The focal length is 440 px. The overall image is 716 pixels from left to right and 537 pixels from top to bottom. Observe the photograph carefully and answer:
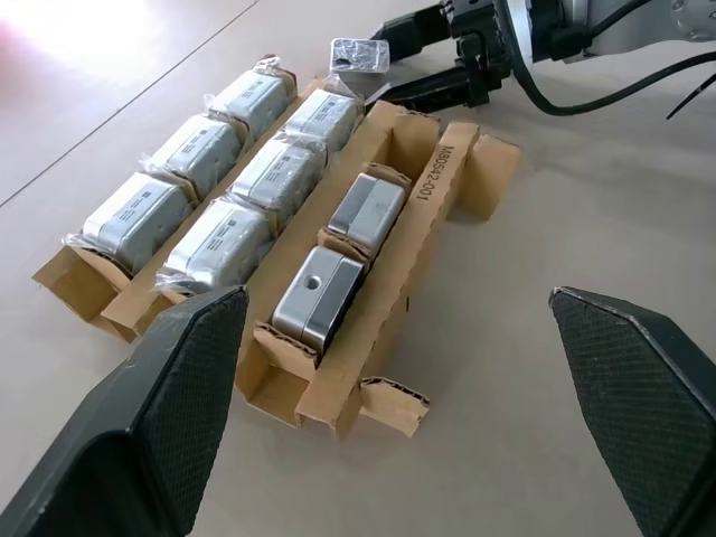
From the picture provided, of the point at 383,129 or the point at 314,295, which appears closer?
the point at 314,295

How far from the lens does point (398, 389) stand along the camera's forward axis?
15.5 cm

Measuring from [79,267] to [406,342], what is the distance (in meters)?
0.152

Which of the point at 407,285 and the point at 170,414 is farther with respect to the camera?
the point at 407,285

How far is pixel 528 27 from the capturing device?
247 mm

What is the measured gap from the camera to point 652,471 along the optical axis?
6.8 cm

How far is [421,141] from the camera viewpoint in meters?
0.243

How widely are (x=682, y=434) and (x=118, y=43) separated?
1.355 ft

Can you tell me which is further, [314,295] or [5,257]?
[5,257]

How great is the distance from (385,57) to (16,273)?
0.846 feet

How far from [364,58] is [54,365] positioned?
0.261 meters

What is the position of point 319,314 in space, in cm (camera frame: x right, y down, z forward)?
(-1.5, 1.6, 16.6)

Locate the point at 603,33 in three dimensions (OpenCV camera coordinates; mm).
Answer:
(141, -138, 249)

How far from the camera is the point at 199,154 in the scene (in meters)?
0.211

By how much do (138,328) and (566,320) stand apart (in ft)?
0.525

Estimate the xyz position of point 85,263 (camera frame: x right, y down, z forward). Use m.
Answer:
(-0.122, -0.004, 0.195)

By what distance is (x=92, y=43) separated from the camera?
33.5cm

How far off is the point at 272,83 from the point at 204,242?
0.116 meters

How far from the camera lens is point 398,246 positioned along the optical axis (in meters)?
0.196

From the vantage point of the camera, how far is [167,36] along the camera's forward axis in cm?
34.6

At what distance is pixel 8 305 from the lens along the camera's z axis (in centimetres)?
20.3

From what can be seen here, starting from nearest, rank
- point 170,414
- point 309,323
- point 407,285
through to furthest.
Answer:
point 170,414 → point 309,323 → point 407,285

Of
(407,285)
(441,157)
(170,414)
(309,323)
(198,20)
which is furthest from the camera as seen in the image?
(198,20)
